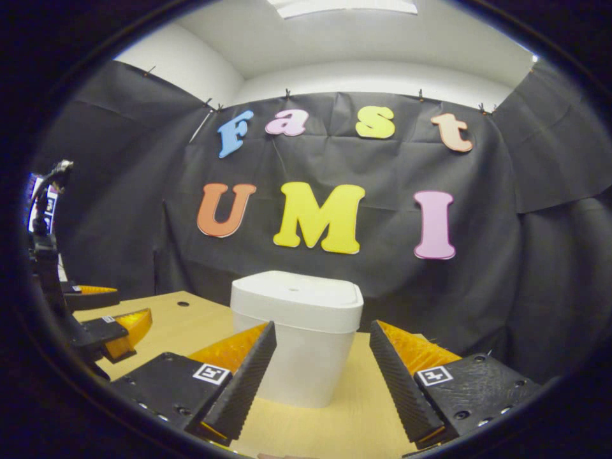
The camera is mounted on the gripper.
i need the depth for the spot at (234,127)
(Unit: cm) 103 cm
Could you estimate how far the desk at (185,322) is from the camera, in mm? 569 mm
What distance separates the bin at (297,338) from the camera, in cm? 25 cm
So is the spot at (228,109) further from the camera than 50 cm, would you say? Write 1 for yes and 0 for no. 1
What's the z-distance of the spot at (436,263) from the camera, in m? 0.63 m
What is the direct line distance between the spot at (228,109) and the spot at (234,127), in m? 0.27 m
